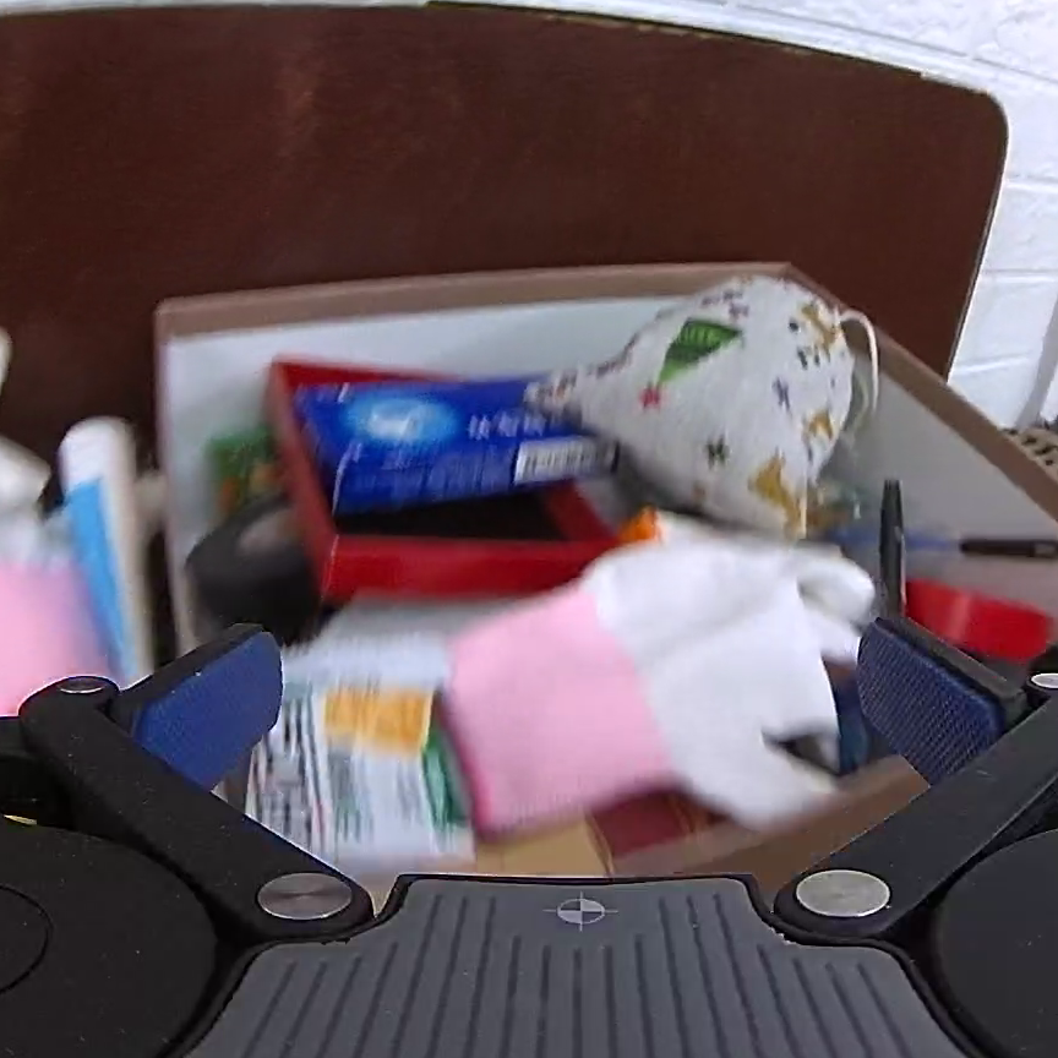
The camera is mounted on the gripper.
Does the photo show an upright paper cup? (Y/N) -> N
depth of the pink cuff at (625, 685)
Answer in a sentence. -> The camera depth at the pink cuff at (625, 685) is 24.7 cm.
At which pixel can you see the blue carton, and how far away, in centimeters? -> (437, 448), 30.7 cm
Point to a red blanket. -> This image doesn't seem to have a red blanket in it.
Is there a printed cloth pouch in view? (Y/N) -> Y
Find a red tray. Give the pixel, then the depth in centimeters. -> (463, 547), 27.5 cm
